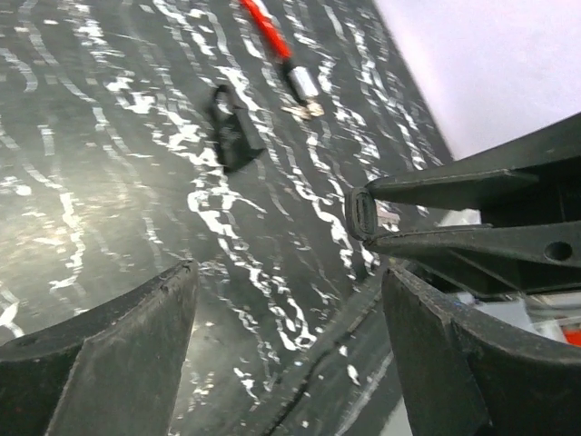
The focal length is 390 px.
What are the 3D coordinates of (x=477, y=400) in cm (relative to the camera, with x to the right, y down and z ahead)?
(3.4, 3.3, 7.0)

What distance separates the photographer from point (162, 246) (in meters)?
0.373

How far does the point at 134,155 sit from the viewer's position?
377 mm

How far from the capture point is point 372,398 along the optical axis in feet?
1.608

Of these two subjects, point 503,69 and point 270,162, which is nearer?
point 270,162

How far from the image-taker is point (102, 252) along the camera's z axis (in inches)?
13.37

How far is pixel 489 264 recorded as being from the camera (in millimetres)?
182

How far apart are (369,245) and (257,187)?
0.928 feet

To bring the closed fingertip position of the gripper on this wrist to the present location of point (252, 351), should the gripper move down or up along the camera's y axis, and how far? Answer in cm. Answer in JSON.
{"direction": "down", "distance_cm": 11.9}

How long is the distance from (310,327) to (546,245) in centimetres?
33.3

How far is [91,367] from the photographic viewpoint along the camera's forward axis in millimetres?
71

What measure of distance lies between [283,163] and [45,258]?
0.911 feet

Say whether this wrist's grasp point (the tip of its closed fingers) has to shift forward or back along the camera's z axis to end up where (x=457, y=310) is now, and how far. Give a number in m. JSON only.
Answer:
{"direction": "back", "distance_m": 0.055}

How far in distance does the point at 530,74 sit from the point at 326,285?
51.3cm

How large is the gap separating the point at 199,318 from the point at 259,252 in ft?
0.325

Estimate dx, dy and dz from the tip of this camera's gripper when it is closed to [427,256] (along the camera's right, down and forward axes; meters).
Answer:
(0.067, 0.000, 0.041)

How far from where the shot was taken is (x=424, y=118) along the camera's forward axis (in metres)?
0.734

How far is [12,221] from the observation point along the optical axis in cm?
30.5

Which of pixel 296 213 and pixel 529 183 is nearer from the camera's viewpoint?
pixel 529 183

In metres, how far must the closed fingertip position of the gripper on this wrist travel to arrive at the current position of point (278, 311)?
0.300

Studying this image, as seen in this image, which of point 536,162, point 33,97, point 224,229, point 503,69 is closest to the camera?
point 536,162

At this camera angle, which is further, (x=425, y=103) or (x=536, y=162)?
(x=425, y=103)

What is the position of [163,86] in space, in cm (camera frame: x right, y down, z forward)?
(-13.3, -13.8, 41.3)

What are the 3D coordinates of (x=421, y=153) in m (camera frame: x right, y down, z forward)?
(0.235, -0.116, 0.700)

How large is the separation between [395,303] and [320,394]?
368 millimetres

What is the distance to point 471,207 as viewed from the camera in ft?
0.688

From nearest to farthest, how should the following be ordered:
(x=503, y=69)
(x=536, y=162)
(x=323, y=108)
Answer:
(x=536, y=162)
(x=323, y=108)
(x=503, y=69)
